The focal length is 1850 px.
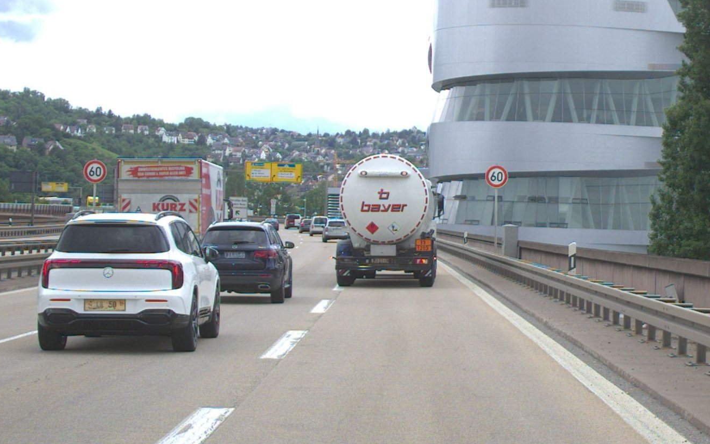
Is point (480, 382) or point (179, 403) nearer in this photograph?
point (179, 403)

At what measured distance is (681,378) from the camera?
18339mm

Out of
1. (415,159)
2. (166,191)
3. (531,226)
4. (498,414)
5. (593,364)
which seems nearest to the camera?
(498,414)

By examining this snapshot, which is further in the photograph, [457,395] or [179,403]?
[457,395]

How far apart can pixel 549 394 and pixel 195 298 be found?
537 centimetres

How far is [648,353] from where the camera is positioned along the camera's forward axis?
21.9 metres

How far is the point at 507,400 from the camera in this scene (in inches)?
656

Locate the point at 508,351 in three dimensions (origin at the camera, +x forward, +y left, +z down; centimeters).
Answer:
(2337, -196, 163)

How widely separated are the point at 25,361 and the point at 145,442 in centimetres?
775

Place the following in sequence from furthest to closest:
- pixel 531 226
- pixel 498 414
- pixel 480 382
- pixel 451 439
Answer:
pixel 531 226 → pixel 480 382 → pixel 498 414 → pixel 451 439

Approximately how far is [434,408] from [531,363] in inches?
225

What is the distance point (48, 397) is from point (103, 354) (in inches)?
210

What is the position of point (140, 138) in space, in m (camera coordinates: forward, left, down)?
(55.21, 6.39, -2.47)

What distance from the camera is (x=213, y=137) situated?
55067mm

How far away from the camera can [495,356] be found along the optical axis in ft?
73.0

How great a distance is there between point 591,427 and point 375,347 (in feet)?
31.8

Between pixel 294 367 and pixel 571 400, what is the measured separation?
462 centimetres

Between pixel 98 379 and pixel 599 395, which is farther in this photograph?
pixel 98 379

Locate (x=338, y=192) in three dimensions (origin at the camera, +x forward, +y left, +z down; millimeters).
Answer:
(45931, 425, -735)

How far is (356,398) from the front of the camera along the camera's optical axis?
54.8ft

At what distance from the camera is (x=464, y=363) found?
20813 mm

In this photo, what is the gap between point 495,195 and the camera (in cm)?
6080

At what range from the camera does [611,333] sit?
84.9 feet
